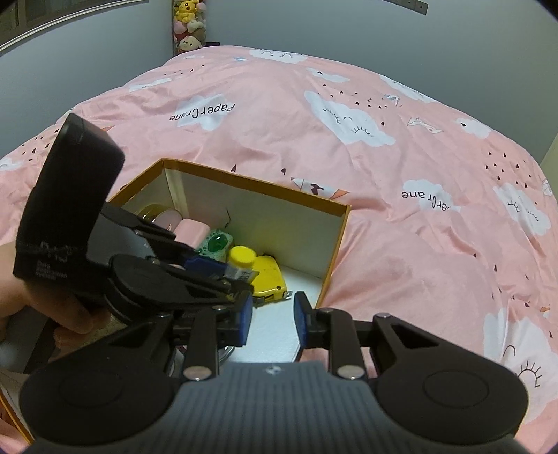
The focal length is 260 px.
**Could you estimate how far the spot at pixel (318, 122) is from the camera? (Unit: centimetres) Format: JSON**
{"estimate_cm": 49.4}

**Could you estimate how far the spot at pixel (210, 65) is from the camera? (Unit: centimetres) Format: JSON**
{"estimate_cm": 69.8}

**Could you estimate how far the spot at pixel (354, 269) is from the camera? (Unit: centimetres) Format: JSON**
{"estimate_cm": 26.3}

